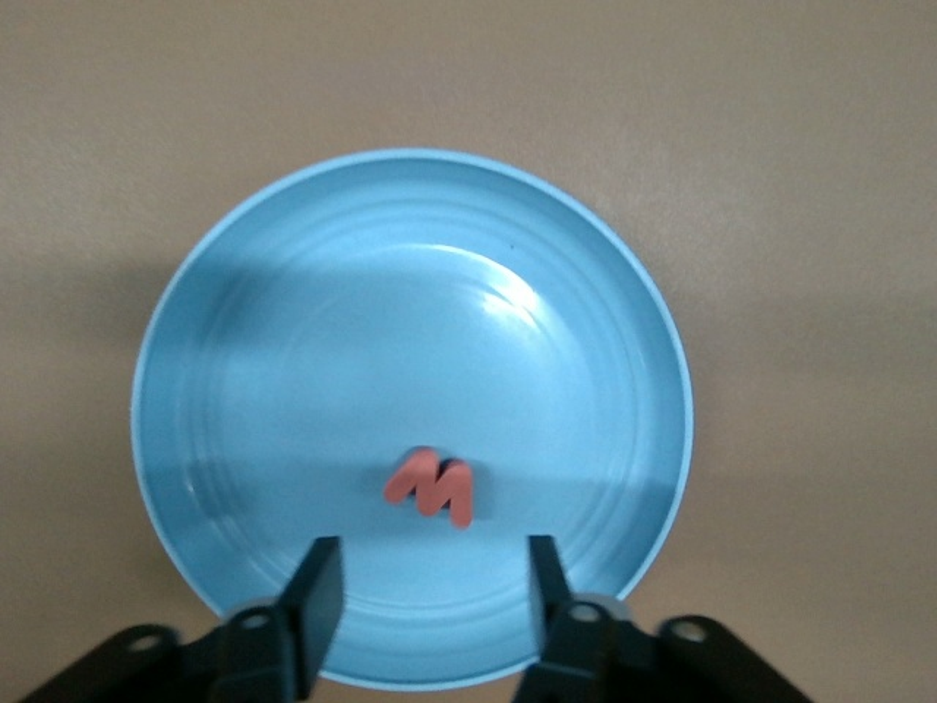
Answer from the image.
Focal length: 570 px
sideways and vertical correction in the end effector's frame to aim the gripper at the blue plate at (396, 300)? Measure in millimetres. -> left: 17 millimetres, up: 73 millimetres
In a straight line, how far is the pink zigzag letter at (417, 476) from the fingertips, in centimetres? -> approx. 5.5 centimetres
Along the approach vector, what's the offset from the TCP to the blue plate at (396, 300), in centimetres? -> approx. 5.7 centimetres
